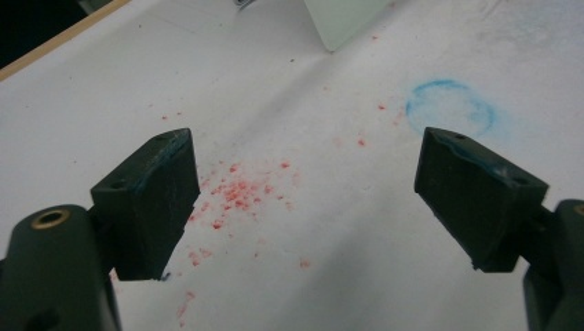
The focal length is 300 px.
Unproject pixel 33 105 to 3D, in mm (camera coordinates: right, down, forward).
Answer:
(-245, -57, 281)

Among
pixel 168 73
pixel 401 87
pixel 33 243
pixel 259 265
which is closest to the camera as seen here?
pixel 33 243

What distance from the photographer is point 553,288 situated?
0.204 feet

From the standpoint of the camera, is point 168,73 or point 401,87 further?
point 168,73

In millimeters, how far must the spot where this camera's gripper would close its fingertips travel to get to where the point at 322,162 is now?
65

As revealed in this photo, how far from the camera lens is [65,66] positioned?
31.1cm

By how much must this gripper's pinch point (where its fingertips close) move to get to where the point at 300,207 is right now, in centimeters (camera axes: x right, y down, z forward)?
(0.0, 2.7, 5.1)

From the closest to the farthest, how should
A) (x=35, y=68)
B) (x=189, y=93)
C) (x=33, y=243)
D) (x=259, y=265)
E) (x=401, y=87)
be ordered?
1. (x=33, y=243)
2. (x=259, y=265)
3. (x=401, y=87)
4. (x=189, y=93)
5. (x=35, y=68)

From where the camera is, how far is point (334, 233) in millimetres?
147

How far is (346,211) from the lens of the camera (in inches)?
5.97

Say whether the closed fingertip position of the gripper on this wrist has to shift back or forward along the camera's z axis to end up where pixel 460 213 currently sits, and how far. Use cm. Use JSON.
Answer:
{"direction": "back", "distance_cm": 2.3}

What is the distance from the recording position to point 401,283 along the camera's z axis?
0.128 m

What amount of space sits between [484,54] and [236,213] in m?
0.184

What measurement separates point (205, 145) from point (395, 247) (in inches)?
5.25

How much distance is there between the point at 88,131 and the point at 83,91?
0.209ft

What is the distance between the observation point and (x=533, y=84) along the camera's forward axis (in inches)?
6.62

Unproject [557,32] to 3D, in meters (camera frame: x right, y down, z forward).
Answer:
(0.165, -0.083, 0.186)

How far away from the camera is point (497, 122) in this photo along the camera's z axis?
0.527 ft

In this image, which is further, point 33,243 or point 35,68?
point 35,68

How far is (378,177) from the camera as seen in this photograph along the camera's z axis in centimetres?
15.8

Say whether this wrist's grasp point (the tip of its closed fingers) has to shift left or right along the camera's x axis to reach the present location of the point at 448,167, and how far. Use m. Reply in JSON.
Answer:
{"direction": "right", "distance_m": 0.042}

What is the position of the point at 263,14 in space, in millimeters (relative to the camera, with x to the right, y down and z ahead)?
(-27, -142, 280)

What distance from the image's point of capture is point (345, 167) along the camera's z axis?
0.166 m

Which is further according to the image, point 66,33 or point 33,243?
point 66,33

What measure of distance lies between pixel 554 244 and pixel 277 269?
0.350 feet

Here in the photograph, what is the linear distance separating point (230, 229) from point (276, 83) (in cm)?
11.4

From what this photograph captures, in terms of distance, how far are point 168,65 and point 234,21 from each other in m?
0.076
